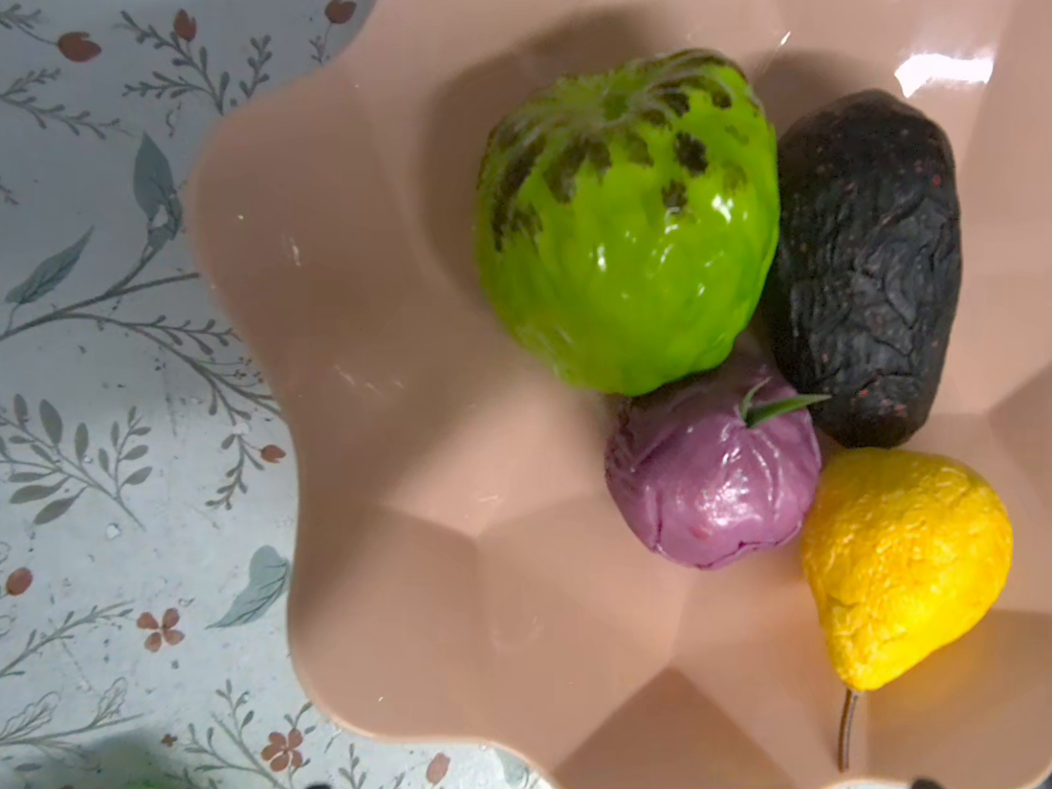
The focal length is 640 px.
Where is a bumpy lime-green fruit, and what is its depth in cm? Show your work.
Location: (625, 186)
Edge pixels: (477, 261), (776, 198)
Apparent span = √((776 − 477)² + (261 − 198)²) = 306 px
True span ≈ 6.6 cm
Distance = focal length × true span ÷ apparent span = 640 × 6.6 ÷ 306 = 13.8 cm
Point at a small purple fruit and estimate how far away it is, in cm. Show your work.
Location: (714, 449)
Edge pixels: (617, 506), (813, 430)
Apparent span = √((813 − 617)² + (506 − 430)²) = 210 px
True span ≈ 5.5 cm
Distance = focal length × true span ÷ apparent span = 640 × 5.5 ÷ 210 = 16.8 cm
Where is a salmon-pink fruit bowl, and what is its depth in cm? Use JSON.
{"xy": [492, 616], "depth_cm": 17.1}
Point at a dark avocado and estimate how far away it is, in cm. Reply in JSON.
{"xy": [861, 297], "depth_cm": 16.3}
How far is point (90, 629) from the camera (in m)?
0.186
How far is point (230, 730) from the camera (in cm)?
19.5
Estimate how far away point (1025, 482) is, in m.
0.192
